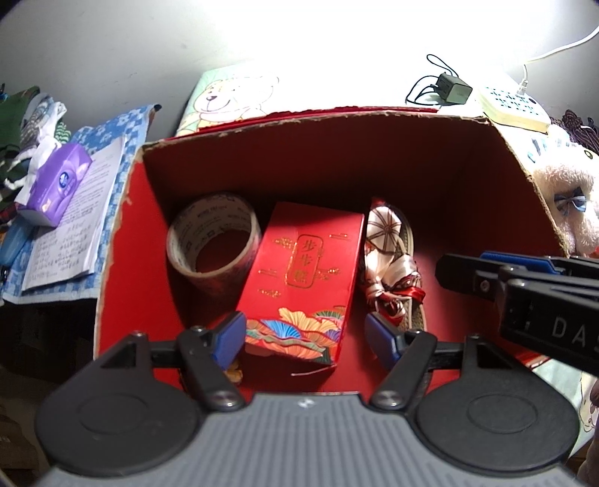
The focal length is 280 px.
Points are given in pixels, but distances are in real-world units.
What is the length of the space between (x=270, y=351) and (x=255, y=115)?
1.132ft

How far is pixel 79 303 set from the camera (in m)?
0.274

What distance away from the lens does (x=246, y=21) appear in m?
0.410

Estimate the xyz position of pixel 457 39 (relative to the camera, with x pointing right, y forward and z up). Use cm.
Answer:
(35.7, 45.3, 50.5)

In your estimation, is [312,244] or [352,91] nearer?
[312,244]

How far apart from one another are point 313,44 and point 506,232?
536mm

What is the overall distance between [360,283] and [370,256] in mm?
24

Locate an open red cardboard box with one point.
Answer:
(318, 139)

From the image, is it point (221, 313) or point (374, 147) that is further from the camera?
point (221, 313)

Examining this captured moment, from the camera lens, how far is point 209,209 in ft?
0.813

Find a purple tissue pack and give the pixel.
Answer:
(56, 184)

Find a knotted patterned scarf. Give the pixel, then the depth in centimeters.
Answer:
(389,262), 21.7 centimeters

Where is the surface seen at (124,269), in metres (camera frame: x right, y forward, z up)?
(-0.115, 0.146, -0.013)

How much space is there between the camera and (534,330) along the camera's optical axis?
66mm

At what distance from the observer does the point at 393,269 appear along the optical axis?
0.703 ft

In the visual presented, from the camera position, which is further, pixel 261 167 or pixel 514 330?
pixel 261 167

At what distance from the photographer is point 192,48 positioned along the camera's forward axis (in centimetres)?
43.7

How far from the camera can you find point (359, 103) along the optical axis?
1.297 feet

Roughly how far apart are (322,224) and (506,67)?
2.532ft

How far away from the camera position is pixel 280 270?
21.6 centimetres
